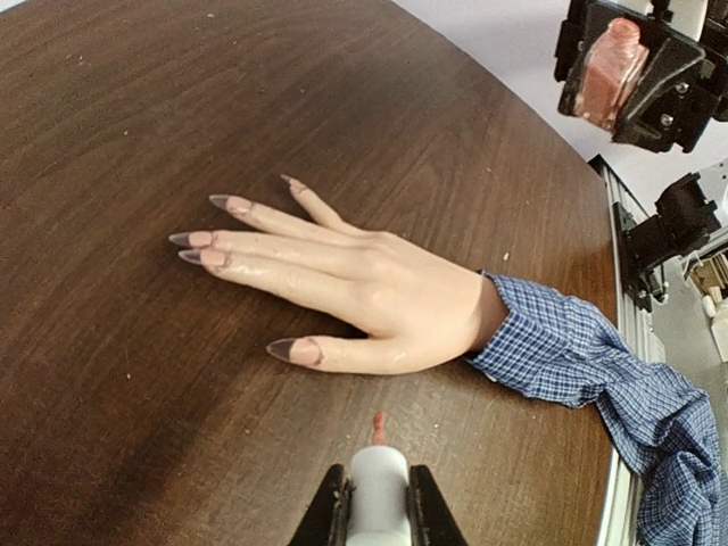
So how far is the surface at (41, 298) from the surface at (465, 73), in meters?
0.533
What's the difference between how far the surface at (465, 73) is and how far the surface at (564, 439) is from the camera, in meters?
0.208
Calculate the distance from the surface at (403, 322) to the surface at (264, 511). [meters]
0.119
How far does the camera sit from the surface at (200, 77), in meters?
0.245
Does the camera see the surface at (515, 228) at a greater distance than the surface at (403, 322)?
yes
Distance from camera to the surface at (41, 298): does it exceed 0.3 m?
no
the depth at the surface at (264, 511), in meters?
0.153
